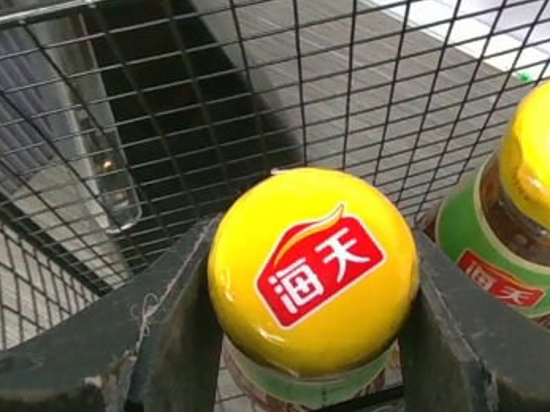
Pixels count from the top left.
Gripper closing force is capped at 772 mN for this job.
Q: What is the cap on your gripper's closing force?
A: 772 mN
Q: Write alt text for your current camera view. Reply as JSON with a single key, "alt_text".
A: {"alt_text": "Close-up of a yellow-topped jar with a red label between dark gripper fingers, with a similar jar to the right and black wire mesh behind."}
Q: I'd like to know which is nearer the camera: the spot at [301, 292] or the spot at [133, 385].
A: That's the spot at [133, 385].
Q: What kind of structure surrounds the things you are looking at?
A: A black wire mesh basket or rack
Q: Which sits closer to the camera, the spot at [425, 179] or the yellow-capped jar near [313, 268], in this frame?
A: The yellow-capped jar near [313, 268], I think.
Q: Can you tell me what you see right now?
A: I see a jar with a shiny yellow top and a red label with white Chinese characters between my dark gripper fingers, with a similar jar to the right and black wire mesh behind them.
